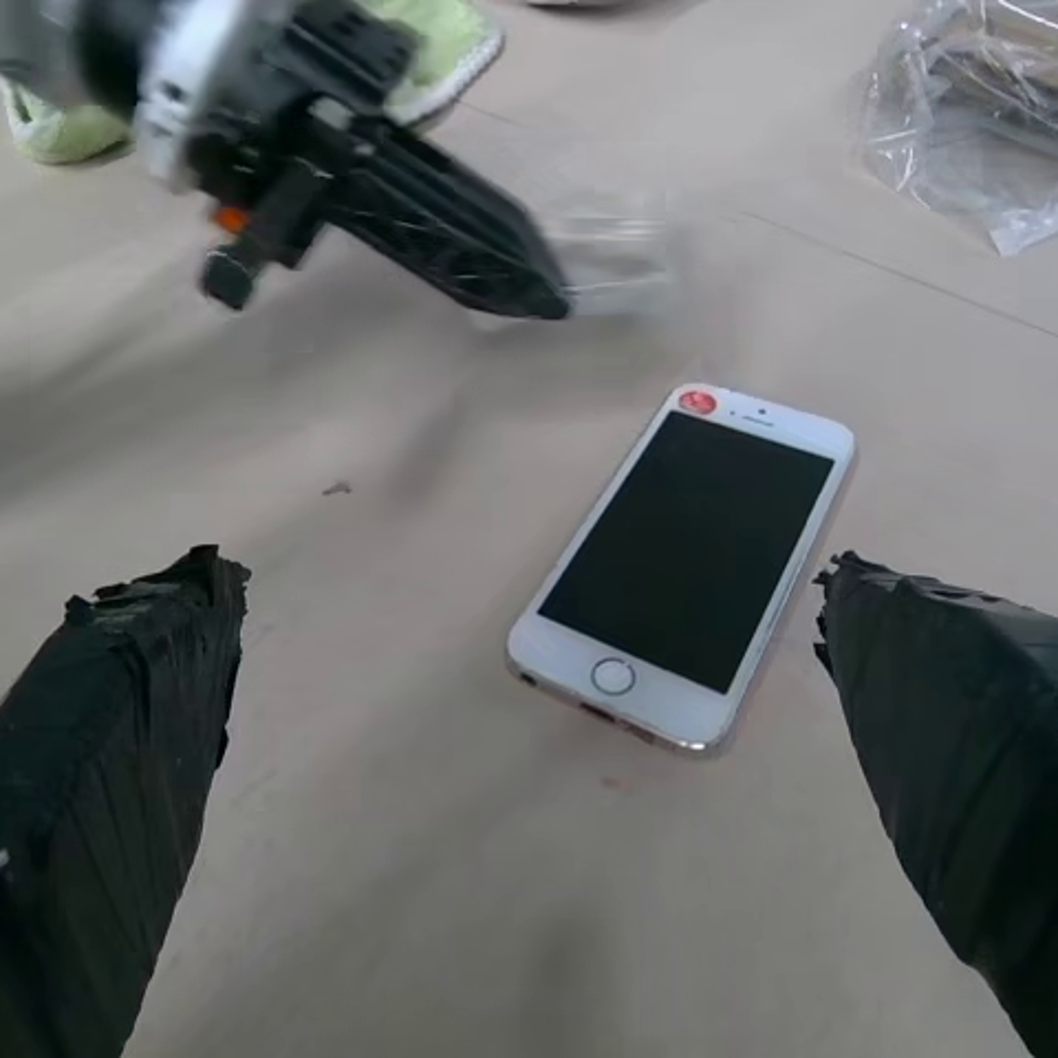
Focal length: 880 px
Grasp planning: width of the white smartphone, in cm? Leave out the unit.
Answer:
5.3
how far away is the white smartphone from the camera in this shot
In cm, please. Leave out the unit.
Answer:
21.0
